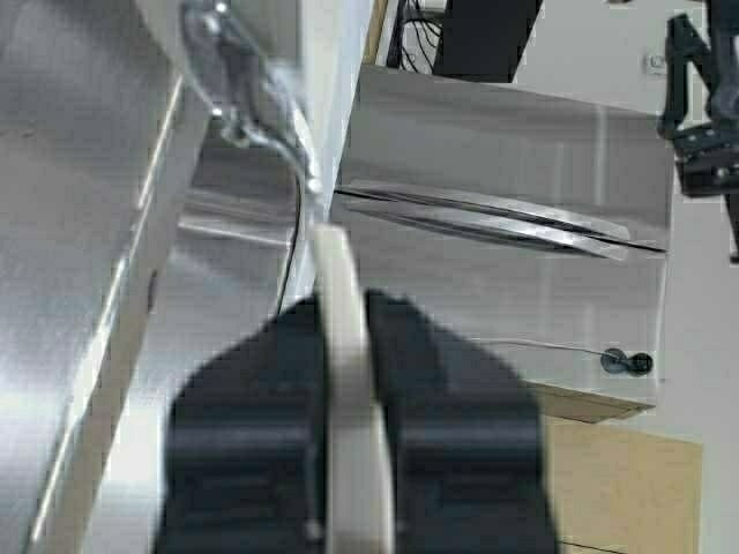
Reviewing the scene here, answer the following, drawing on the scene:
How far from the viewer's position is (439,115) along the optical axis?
1.823 meters

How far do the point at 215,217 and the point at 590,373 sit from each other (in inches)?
40.24

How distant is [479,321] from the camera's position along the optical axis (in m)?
1.553

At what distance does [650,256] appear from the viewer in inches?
61.67

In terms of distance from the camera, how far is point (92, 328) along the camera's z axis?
0.310 metres

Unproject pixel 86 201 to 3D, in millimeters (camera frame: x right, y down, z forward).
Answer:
(-119, -42, 322)

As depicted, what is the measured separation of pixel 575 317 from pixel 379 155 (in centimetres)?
59.0

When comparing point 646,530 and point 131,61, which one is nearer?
point 131,61

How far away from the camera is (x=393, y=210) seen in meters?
1.702

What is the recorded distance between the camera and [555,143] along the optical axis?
172.7 centimetres

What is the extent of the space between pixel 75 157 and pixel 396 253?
133.8 centimetres

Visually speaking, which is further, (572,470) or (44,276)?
(572,470)

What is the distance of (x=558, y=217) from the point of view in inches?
63.99

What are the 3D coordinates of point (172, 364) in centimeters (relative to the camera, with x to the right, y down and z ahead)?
(-15.9, 5.1, 61.5)

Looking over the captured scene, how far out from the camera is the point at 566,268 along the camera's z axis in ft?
5.177

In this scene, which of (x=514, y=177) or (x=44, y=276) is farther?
(x=514, y=177)

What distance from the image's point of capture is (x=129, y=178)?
0.327 metres

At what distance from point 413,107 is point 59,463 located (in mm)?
1651

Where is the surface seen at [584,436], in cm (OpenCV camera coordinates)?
(42.6, 27.2, 153.1)

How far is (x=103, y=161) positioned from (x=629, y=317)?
4.416 ft

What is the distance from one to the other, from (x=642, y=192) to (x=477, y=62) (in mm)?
645
